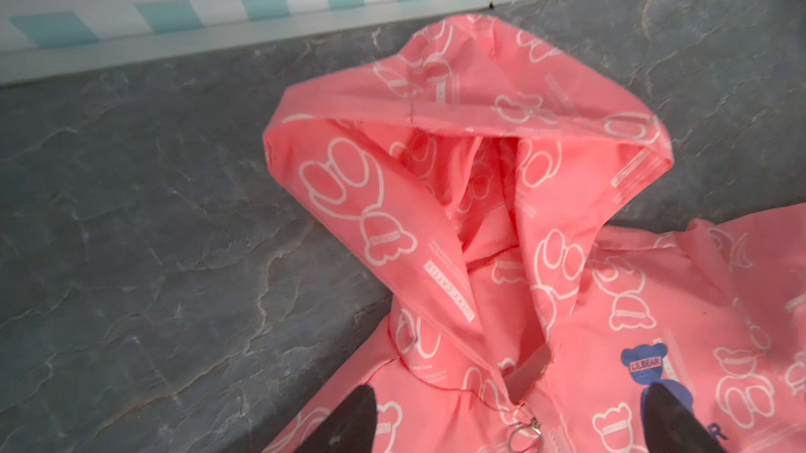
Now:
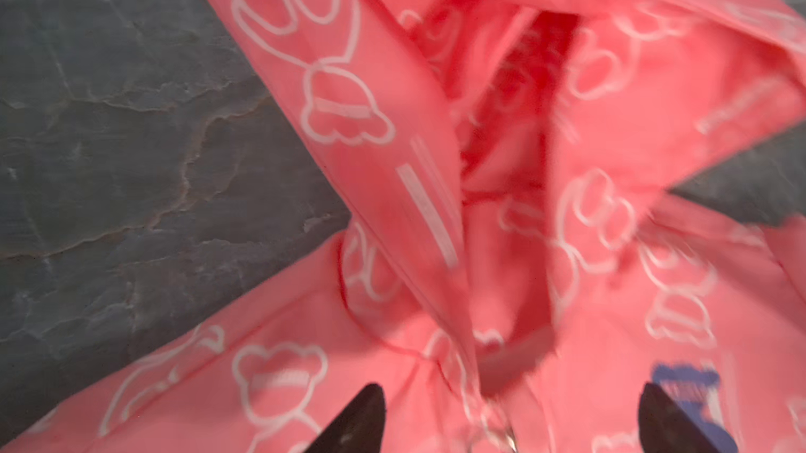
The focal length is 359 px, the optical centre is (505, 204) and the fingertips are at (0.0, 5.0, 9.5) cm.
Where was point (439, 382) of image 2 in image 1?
[478, 404]
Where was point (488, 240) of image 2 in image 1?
[489, 294]
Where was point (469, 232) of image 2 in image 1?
[475, 292]
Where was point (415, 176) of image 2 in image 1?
[436, 267]
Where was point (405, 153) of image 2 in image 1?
[426, 254]
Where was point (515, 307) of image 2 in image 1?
[517, 336]
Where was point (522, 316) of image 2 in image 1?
[524, 341]
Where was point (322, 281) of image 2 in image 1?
[385, 355]
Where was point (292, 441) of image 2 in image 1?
out of view
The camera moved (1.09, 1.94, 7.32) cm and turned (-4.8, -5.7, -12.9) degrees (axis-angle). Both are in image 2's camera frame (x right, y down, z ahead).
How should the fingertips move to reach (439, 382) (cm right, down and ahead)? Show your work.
Match in image 1: (478, 404)
Lens distortion: small, but non-square pixels can throw off triangulation
Depth by eye ≈ 15.7 cm
Right of the camera ≈ -2.9 cm
Down from the camera ≈ 7.3 cm
From the fingertips = (right, down, depth) − fingertips = (-2.9, 7.3, 15.7) − (0.0, 5.0, 9.5) = (-2.9, 2.3, 6.2) cm
Would the fingertips close on that exact spot? no
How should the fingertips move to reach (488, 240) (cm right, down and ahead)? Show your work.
Match in image 1: (489, 294)
Lens distortion: small, but non-square pixels can throw off triangulation
Depth by eye ≈ 17.7 cm
Right of the camera = (x − centre x) × depth / focal length = (488 − 505) × 17.7 / 359 = -0.8 cm
Down from the camera = (y − centre y) × depth / focal length = (240 − 204) × 17.7 / 359 = 1.8 cm
From the fingertips = (right, down, depth) − fingertips = (-0.8, 1.8, 17.7) − (0.0, 5.0, 9.5) = (-0.8, -3.2, 8.2) cm
Would the fingertips close on that exact spot? no
